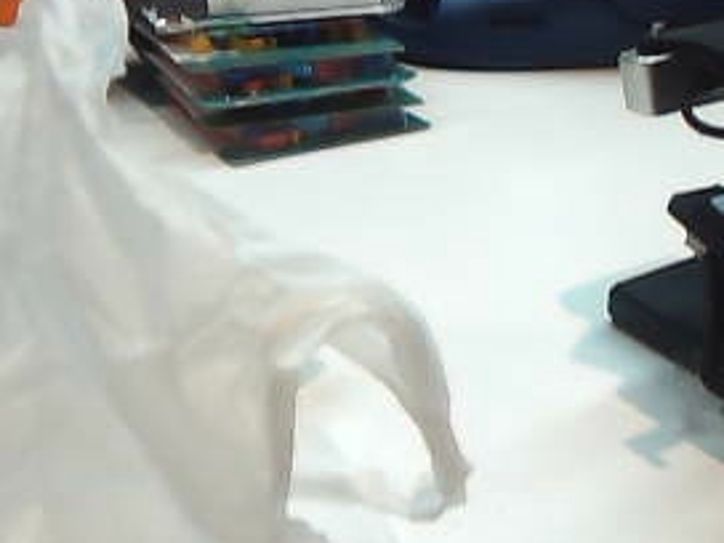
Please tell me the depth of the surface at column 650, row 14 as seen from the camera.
796 millimeters
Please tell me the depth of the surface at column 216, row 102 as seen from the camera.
658 millimeters
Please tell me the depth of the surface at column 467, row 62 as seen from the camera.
802 millimeters
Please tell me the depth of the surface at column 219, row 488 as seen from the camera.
246 millimeters
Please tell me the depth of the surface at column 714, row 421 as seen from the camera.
427 millimeters
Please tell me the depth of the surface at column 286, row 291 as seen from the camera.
242 millimeters
